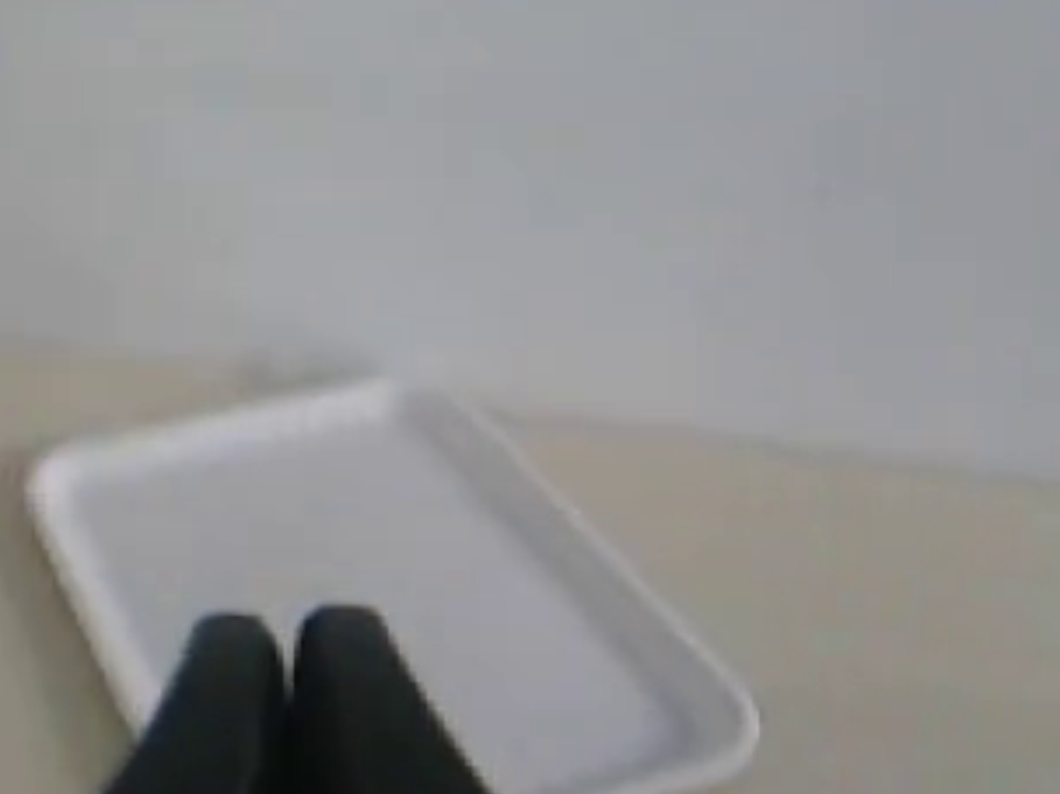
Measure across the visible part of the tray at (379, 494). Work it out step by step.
True size ~ 27.7 cm
Edges: (30, 487), (745, 686)
Size in pixels = sqrt((745 - 30)**2 + (686 - 487)**2) = 742 px
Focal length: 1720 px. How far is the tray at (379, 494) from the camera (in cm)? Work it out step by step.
Distance from the camera = focal length * true size / size in pixels = 1720 * 27.7 / 742 = 64.2 cm
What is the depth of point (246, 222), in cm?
72.8
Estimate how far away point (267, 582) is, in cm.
64.0
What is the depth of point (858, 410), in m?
0.70
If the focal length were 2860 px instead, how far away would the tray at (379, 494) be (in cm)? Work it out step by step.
Distance from the camera = focal length * true size / size in pixels = 2860 * 27.7 / 742 = 106.8 cm
